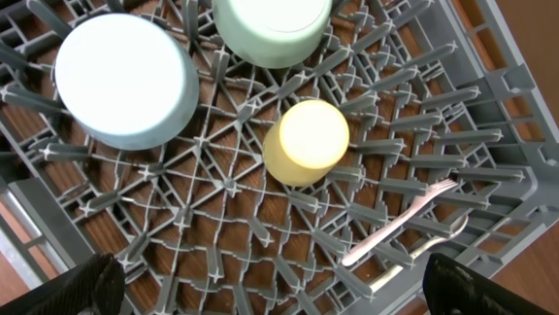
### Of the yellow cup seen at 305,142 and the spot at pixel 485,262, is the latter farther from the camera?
yes

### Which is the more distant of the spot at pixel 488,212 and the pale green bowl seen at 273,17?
the spot at pixel 488,212

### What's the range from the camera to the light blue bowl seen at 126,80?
24.5 centimetres

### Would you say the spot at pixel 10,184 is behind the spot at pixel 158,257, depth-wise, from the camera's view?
no

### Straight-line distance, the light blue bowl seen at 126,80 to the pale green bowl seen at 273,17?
13.3 centimetres

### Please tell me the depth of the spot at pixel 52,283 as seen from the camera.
7.1 centimetres

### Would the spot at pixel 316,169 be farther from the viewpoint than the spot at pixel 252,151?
no

